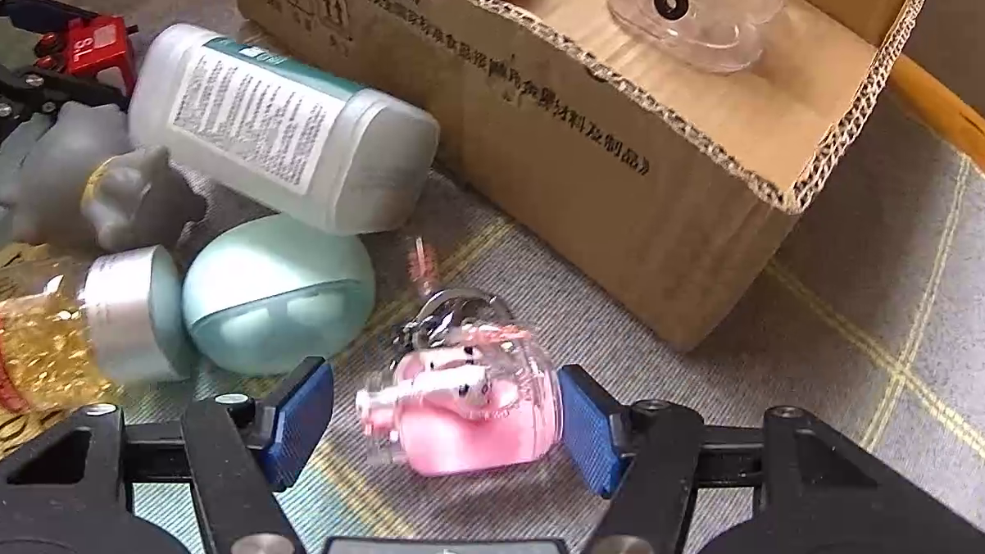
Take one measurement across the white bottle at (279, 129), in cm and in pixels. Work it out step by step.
True size: about 4.0 cm
Endpoints: (255, 198), (304, 64)
Size in the image = sqrt((304 - 255)^2 + (198 - 64)^2) = 143 px
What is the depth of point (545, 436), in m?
0.127
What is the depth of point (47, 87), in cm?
20.6
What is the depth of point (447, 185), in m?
0.218
